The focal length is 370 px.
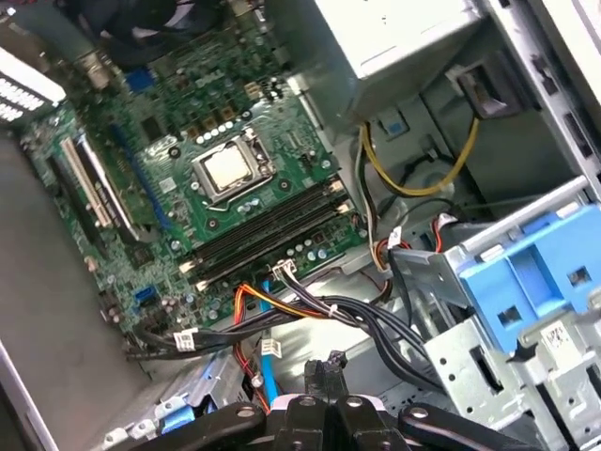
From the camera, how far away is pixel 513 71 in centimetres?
20.5

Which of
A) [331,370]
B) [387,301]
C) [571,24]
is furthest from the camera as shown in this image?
[387,301]

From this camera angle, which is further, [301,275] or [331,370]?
[301,275]

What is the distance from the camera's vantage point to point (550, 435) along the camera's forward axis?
20.0 centimetres

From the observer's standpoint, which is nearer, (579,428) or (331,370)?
(331,370)

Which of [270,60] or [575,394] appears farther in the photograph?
[270,60]

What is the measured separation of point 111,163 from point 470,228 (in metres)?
0.271

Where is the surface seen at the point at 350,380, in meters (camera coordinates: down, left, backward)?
(0.146, -0.049, -0.359)

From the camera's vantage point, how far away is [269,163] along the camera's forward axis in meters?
0.340

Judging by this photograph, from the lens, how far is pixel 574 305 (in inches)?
7.53

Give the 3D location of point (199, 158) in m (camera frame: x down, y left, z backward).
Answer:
(-0.065, 0.092, -0.338)

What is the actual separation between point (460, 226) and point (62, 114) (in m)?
0.363

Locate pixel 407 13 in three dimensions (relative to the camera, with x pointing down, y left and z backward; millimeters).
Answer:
(-121, -59, -206)

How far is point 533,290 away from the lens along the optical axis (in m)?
0.197

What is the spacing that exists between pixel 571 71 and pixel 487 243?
10.0 cm

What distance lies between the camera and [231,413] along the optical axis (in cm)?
10.6

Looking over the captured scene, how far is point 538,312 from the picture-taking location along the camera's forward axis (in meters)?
0.193

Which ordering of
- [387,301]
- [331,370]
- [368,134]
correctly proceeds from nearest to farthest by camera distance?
[331,370]
[387,301]
[368,134]

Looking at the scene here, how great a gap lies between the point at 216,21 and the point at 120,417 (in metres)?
0.298

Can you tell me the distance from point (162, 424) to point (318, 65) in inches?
9.81

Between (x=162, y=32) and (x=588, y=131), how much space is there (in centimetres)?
28.9

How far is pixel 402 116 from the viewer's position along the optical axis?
1.176ft

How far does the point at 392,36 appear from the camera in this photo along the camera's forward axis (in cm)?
20.5
